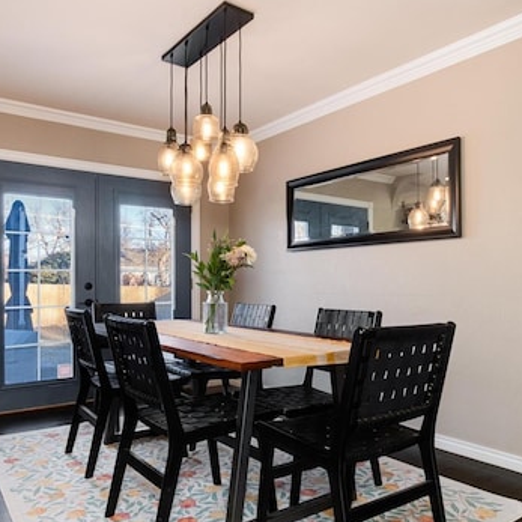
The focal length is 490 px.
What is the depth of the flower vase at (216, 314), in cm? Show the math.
Endpoints: (215, 290), (214, 334)
Actual size ≈ 24.4 cm
Size in pixels = sqrt((215 - 214)^2 + (334 - 290)^2) = 44 px
Distance = focal length * actual size / size in pixels = 490 * 24.4 / 44 = 271.7 cm
